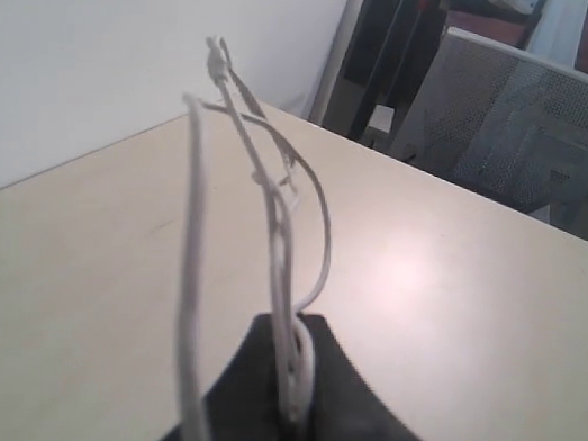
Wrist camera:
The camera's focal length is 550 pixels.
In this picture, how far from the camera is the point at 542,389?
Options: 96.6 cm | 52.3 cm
52.3 cm
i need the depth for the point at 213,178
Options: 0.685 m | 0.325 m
0.685 m
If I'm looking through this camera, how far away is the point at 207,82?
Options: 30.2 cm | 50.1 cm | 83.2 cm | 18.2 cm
83.2 cm
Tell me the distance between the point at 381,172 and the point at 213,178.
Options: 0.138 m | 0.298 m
0.298 m
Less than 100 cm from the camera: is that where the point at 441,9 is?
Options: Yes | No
No
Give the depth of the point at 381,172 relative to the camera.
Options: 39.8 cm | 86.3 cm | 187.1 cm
86.3 cm
